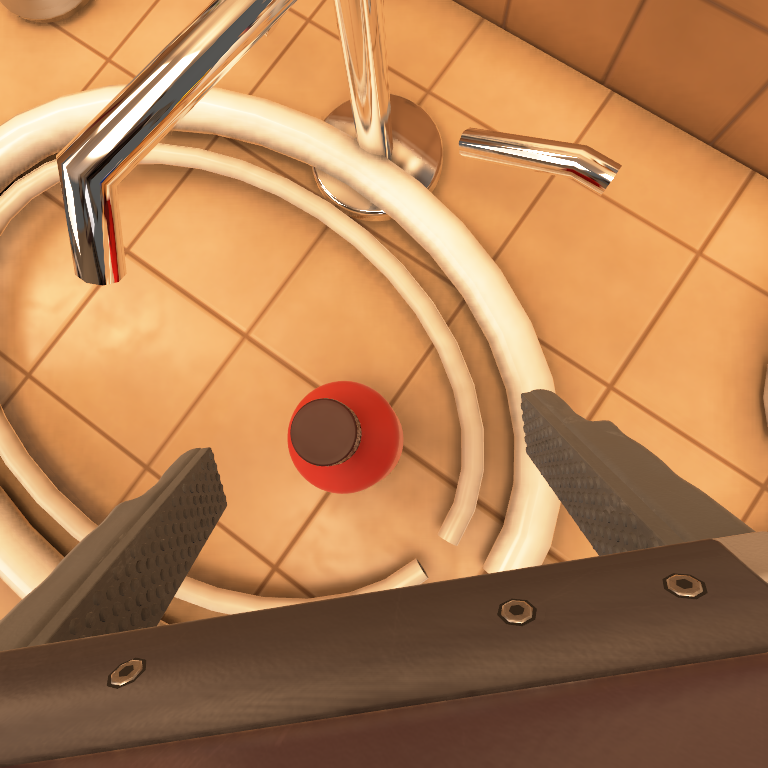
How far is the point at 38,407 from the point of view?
0.418 metres

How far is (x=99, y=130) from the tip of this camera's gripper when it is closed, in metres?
0.159

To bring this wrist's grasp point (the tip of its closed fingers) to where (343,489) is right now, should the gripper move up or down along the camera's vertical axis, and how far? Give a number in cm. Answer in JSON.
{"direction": "down", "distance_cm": 3.5}

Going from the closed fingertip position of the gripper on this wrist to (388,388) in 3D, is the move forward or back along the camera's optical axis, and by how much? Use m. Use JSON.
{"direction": "forward", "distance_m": 0.219}

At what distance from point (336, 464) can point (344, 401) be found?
1.57 inches

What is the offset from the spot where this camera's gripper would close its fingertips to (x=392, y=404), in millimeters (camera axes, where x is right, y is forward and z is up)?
(12, 217, 8)

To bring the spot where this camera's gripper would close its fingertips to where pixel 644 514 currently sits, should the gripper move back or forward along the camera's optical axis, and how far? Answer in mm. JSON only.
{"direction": "back", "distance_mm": 87}

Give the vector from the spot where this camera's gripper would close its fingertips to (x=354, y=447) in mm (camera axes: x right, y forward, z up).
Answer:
(-9, 56, -6)

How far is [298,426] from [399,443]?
0.259 ft

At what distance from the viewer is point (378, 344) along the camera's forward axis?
0.409 metres

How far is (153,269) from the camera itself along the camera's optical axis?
42.9cm

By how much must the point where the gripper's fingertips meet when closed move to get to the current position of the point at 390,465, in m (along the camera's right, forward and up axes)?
(0.009, 0.108, -0.023)

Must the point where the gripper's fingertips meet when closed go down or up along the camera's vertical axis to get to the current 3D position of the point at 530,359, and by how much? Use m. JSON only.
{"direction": "up", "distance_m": 0.042}

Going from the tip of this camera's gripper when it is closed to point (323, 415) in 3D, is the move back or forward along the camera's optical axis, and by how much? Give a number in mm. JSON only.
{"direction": "forward", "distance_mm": 55}

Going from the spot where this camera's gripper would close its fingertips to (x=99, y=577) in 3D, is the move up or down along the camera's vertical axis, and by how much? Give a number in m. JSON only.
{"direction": "down", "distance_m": 0.018}

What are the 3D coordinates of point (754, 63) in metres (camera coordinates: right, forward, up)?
(0.248, 0.343, 0.215)

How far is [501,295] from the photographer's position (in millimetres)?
376

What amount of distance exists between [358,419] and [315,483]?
5.7 centimetres

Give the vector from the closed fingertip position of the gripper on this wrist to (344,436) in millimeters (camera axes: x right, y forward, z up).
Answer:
(-13, 53, 0)

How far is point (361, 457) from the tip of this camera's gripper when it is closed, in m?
0.087
